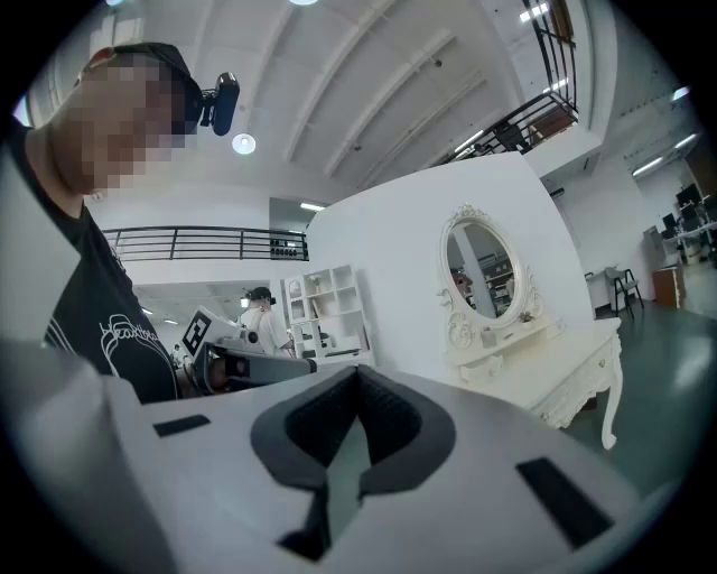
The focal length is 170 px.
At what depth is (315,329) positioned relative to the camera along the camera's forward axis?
220.3 centimetres

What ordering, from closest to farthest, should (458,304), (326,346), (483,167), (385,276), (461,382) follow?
(461,382)
(458,304)
(483,167)
(385,276)
(326,346)

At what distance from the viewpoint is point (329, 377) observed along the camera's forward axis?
93 millimetres

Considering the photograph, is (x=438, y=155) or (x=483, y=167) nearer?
(x=483, y=167)

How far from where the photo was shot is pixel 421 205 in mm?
1682

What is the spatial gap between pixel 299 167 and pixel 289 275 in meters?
3.651

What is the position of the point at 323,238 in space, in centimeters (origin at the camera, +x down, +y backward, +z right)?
(-93.3, -331.2, -70.7)

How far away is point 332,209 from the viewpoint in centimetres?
310.1

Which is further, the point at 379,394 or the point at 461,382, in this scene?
the point at 461,382

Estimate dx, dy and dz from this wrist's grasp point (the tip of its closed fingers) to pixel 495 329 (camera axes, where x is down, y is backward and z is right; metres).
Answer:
(0.172, -0.589, 0.697)

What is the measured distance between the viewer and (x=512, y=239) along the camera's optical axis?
77.4 cm

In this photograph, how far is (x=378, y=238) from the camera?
7.276ft

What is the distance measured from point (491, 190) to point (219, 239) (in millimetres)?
4628

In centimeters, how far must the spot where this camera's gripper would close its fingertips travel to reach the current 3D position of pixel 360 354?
194.3

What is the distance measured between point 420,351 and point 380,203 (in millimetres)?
1933

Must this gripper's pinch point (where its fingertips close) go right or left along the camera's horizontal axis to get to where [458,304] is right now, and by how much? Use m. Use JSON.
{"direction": "right", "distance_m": 0.496}

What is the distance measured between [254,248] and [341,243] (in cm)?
221.1

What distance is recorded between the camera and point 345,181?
17.371 ft

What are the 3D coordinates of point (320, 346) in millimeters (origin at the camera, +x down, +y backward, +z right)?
(849, -2180, -504)

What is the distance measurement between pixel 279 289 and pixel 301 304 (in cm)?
150.1

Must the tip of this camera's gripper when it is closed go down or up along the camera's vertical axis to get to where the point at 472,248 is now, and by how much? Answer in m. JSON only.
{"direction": "up", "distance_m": 0.271}

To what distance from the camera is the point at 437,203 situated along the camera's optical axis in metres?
1.527

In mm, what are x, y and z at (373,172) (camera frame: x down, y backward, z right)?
(-3674, -4924, 505)

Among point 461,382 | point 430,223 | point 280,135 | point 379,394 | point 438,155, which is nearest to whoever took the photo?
point 379,394

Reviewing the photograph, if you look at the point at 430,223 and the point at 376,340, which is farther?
the point at 376,340

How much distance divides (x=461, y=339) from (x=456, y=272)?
0.354 meters

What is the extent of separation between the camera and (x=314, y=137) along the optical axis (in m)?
3.732
